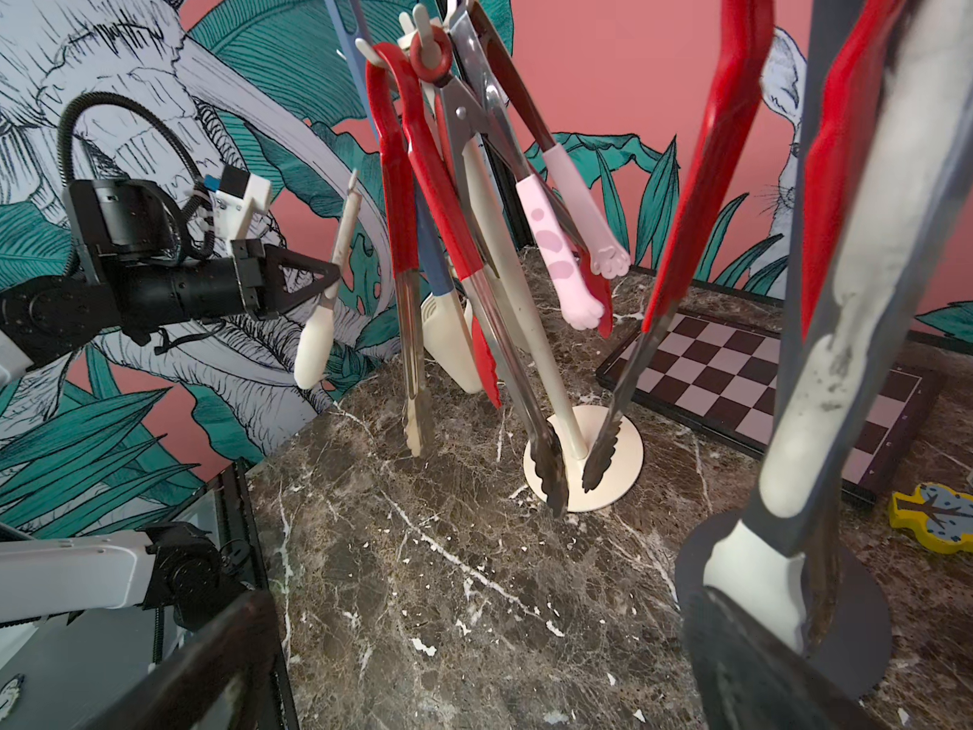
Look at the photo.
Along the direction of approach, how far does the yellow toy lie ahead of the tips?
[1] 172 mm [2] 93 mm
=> [1]
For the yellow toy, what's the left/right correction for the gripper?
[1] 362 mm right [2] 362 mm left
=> [1]
